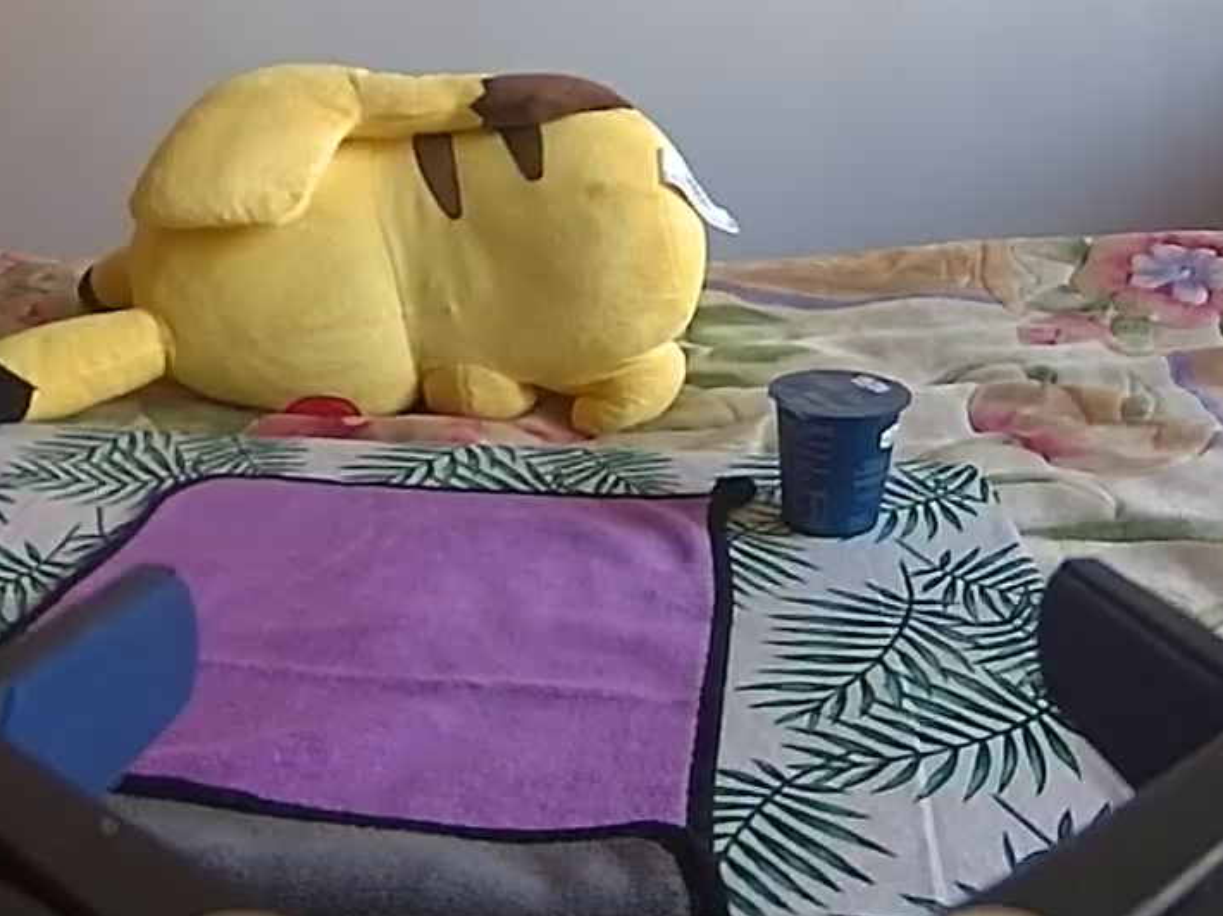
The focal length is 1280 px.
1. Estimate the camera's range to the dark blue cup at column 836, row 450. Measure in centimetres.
58.0
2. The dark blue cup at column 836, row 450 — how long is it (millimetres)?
80
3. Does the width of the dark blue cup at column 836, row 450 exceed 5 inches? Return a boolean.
false
